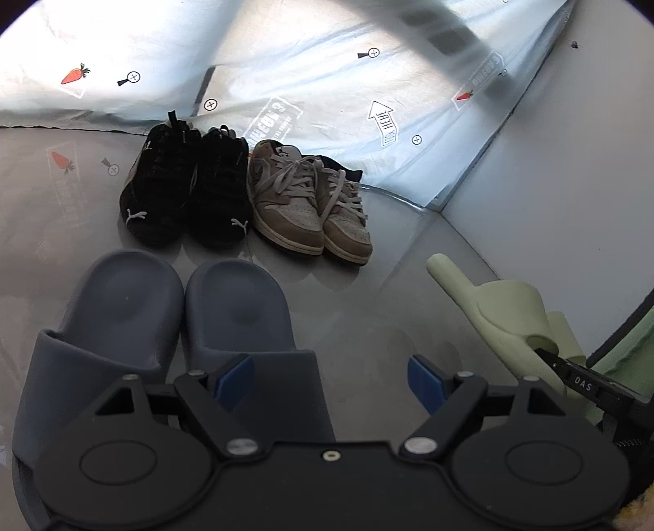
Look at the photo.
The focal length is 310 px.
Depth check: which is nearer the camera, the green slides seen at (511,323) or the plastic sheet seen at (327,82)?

The green slides

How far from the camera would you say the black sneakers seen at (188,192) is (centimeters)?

32.4 centimeters

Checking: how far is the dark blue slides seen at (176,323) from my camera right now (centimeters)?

21.2 centimeters

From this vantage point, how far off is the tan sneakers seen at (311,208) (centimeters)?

41.3 centimeters

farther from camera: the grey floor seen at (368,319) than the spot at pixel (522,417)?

Yes

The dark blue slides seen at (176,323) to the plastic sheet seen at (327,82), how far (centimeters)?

60.5 centimeters

